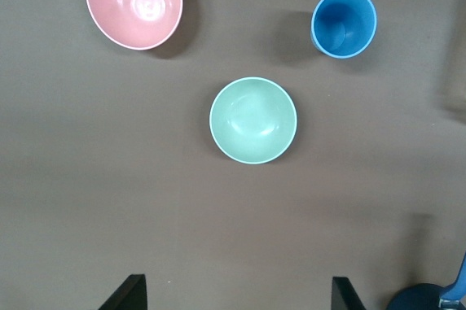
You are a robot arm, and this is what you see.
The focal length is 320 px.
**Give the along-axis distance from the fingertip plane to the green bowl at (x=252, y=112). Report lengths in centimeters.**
38.7 cm

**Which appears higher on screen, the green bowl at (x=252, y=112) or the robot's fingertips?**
the green bowl at (x=252, y=112)

